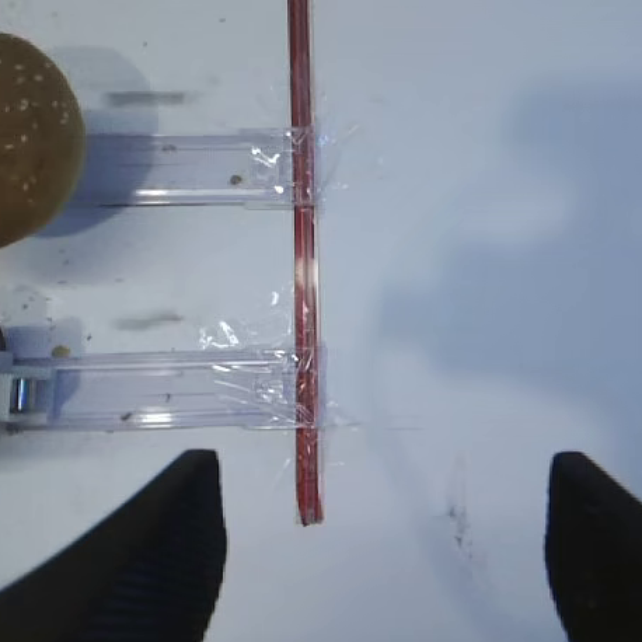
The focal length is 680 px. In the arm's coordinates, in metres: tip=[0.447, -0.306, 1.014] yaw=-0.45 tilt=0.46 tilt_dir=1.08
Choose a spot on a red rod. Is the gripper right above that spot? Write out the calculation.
Red rod: at (296, 80)
Going straight down, the gripper lands at: (373, 419)
Offset right in the image ≈ -0.040 m
Offset up in the image ≈ 0.168 m
Image right, in the arm's axes = (cos(yaw), sin(yaw)) = (cos(-0.45), sin(-0.45)) = (0.900, -0.435)
Image up, in the arm's axes = (-sin(yaw), cos(yaw)) = (0.435, 0.900)
Move = offset right · image right + offset up · image up = -0.040 · (0.900, -0.435) + 0.168 · (0.435, 0.900) = (0.037, 0.169) m
Goal = tip + move = (0.447, -0.306) + (0.037, 0.169) = (0.484, -0.137) m
Distance to move = √(0.037² + 0.169²) = 0.173 m
Lined up (within 0.02 m)? 0.173 ≥ 0.02, so no
